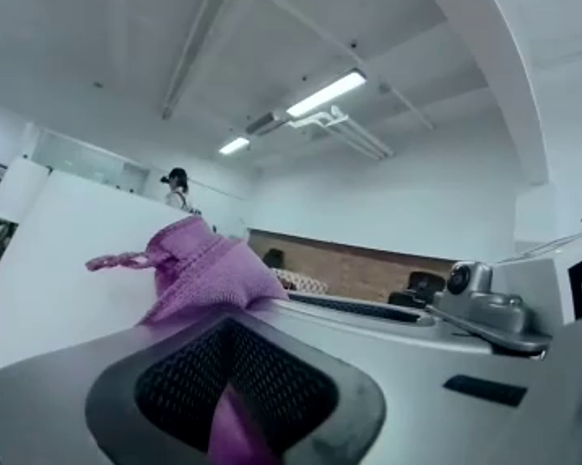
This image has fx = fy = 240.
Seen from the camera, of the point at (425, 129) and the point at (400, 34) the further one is the point at (425, 129).
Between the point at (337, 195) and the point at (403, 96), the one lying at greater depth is the point at (337, 195).
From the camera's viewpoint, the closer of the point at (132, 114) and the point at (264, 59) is the point at (264, 59).
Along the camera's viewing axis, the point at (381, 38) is 2.19 m out.
